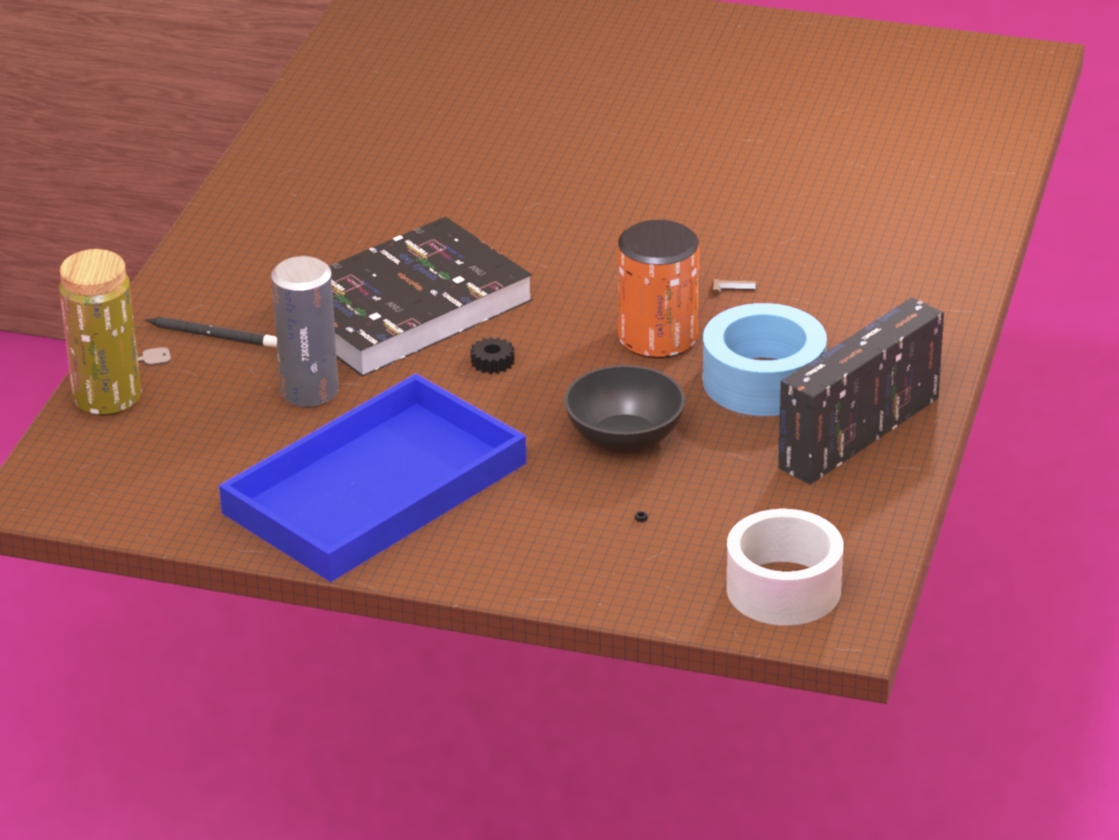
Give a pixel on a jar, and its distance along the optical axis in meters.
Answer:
[100, 332], 2.892 meters

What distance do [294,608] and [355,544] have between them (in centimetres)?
100.4

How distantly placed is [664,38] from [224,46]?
0.622m

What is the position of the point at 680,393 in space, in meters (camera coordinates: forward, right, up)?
(2.896, 0.107, 0.024)

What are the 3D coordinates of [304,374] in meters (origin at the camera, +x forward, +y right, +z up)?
(2.930, -0.230, 0.041)

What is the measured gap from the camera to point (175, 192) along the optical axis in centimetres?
400.9

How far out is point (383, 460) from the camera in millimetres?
2883

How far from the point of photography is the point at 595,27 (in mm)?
3535

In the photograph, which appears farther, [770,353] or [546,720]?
[546,720]

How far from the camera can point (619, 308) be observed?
3.009 metres

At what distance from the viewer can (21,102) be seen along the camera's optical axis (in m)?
3.995

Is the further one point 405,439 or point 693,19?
point 693,19

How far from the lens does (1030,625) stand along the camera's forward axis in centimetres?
369.4

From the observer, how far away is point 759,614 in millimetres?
2691

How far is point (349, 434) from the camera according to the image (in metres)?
2.901

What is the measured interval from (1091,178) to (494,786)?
147.4cm

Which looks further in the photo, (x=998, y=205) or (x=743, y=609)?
(x=998, y=205)

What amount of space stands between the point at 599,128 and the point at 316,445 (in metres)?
0.636
